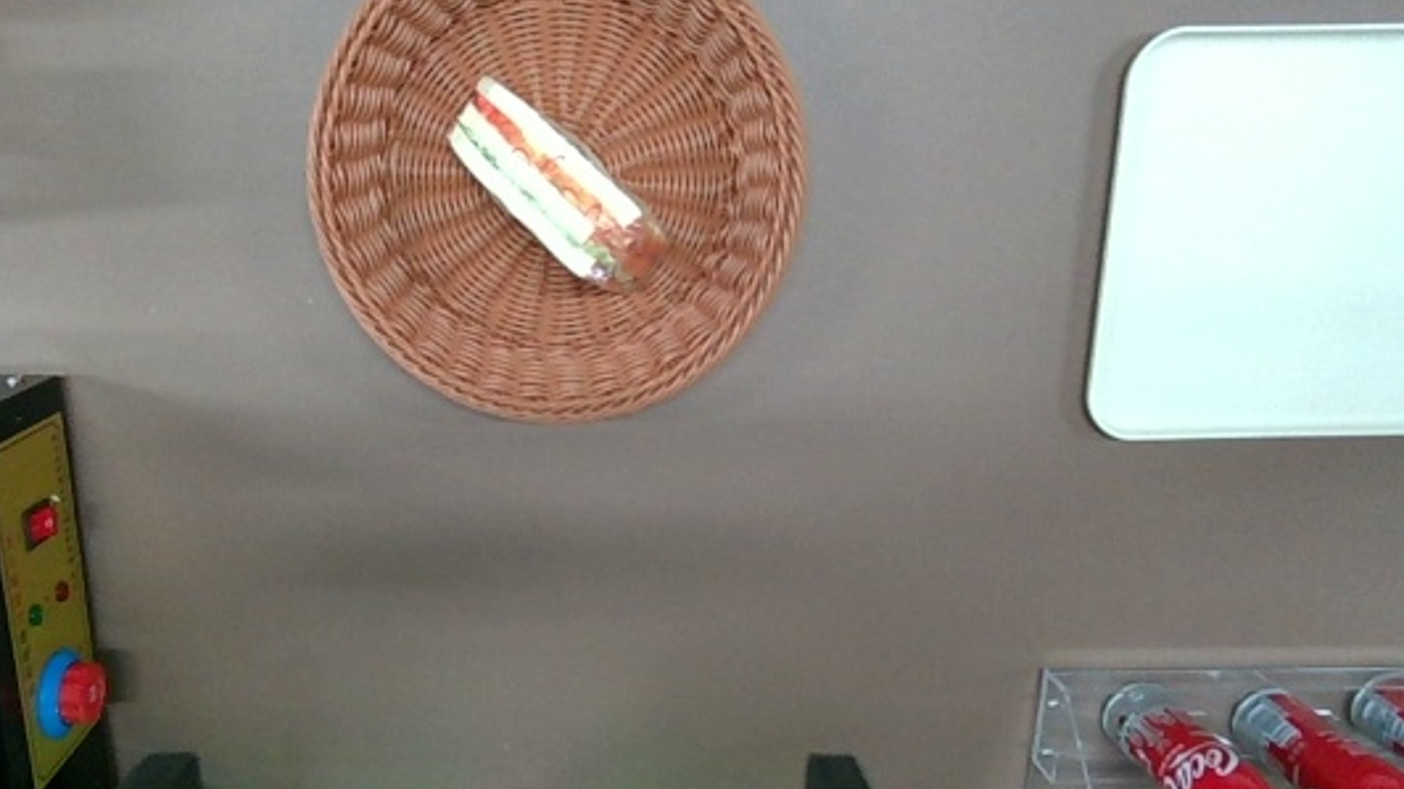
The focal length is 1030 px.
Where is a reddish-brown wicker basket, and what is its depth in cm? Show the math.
Location: (589, 9)
Edge pixels: (322, 86), (790, 242)
Span in pixels = √((790 - 322)² + (242 - 86)²) = 493 px
Real span ≈ 29.0 cm
Depth = focal length × real span / span in pixels = 1030 × 29.0 / 493 = 60.6 cm
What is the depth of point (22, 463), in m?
0.630
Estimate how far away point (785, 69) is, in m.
0.584
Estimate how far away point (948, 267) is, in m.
0.678
